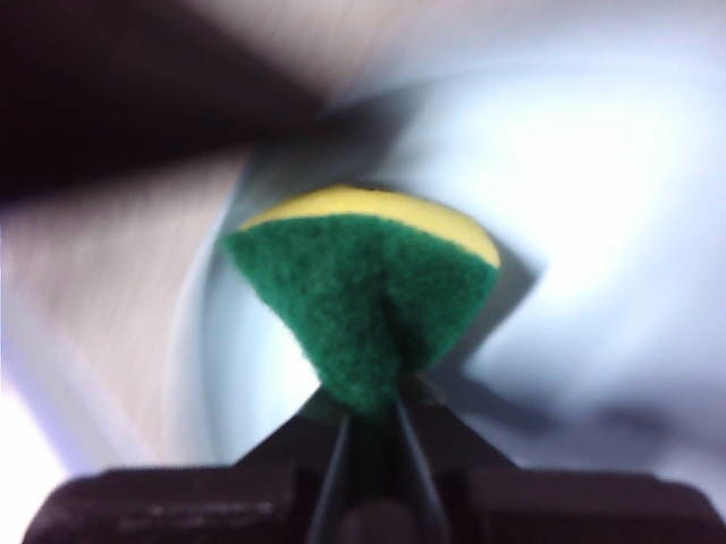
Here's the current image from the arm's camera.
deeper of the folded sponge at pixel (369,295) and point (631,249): point (631,249)
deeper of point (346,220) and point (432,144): point (432,144)
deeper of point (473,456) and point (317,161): point (317,161)
